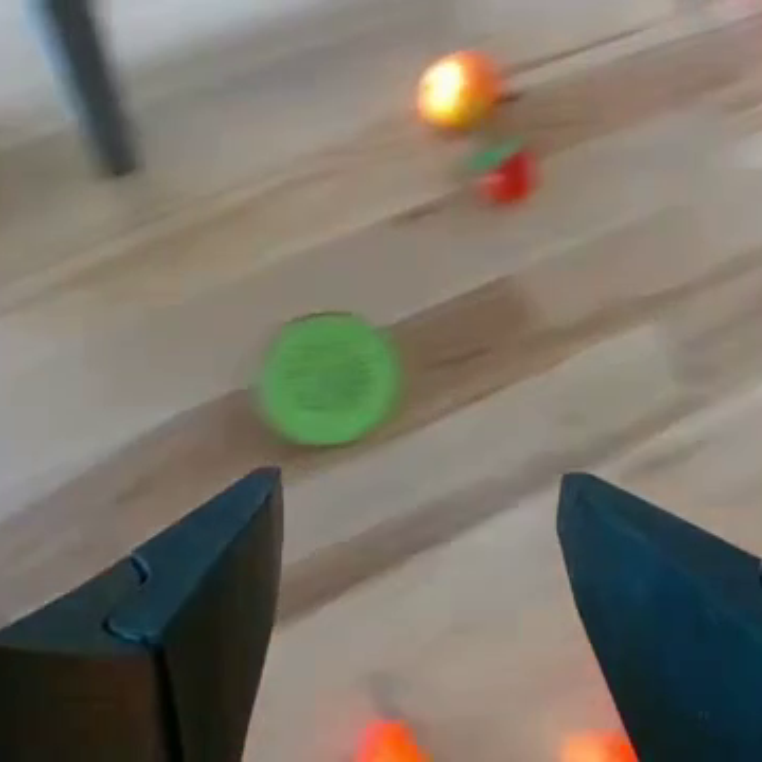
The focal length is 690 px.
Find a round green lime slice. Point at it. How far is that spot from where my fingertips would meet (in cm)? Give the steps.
Where the fingertips would meet: pixel (417, 506), depth ≈ 11.0 cm
Round green lime slice: pixel (329, 390), depth ≈ 23.8 cm
Forward = object depth − fingertip depth = 23.8 − 11.0 = 12.8 cm
Right of the fingertips ≈ -1.9 cm
Down from the fingertips ≈ -1.8 cm
Total distance = √(forward² + right² + down²) = √(12.8² + (-1.9)² + (-1.8)²) = 13.1 cm
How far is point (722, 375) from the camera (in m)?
0.30
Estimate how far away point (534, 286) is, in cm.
29.5
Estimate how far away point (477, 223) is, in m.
0.30
